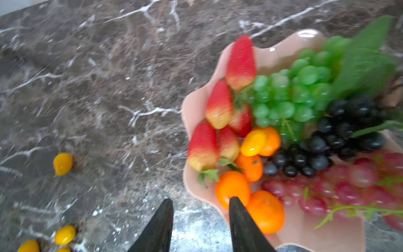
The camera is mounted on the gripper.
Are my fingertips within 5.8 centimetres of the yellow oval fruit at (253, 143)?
No

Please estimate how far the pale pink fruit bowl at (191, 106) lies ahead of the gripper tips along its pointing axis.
12.3 centimetres

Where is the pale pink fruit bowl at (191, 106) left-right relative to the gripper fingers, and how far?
Left 1.1 centimetres

